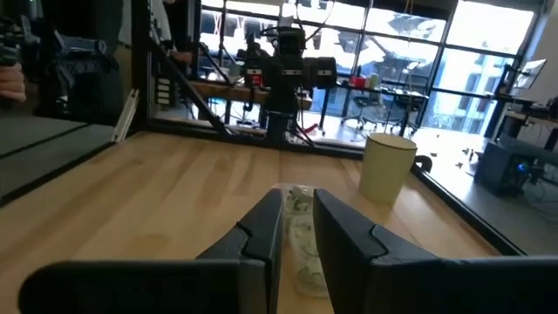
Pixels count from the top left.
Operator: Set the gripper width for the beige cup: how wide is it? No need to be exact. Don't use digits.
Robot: Eighty-five millimetres
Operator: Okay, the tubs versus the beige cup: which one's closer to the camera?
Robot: The tubs
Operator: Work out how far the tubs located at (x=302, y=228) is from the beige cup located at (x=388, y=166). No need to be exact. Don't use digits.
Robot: Two hundred sixty-three millimetres
